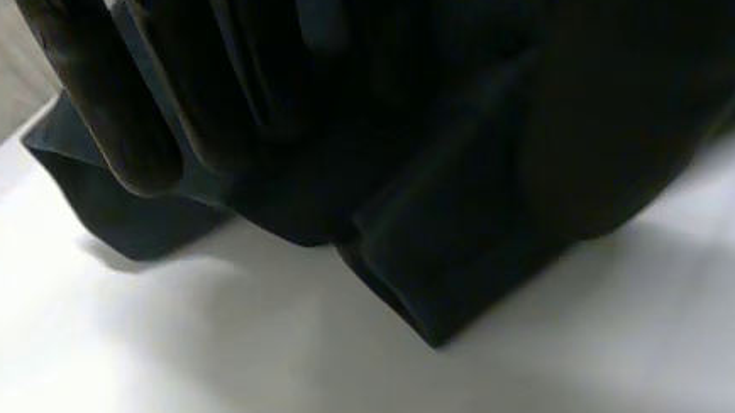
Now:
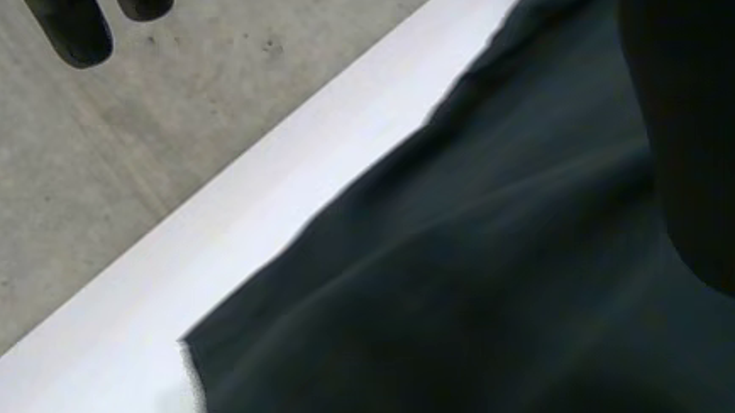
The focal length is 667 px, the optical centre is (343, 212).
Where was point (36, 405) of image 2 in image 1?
out of view
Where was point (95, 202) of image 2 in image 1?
out of view
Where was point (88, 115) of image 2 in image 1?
out of view
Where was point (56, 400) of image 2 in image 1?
out of view
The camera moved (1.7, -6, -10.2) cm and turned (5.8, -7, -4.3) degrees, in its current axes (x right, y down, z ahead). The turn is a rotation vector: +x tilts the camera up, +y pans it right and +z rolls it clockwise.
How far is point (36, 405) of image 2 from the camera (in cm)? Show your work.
Same point in image 1: out of view, so can't triangulate
Depth ≈ 45.3 cm
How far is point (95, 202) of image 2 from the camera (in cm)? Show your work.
Same point in image 1: out of view, so can't triangulate
Depth ≈ 64.9 cm
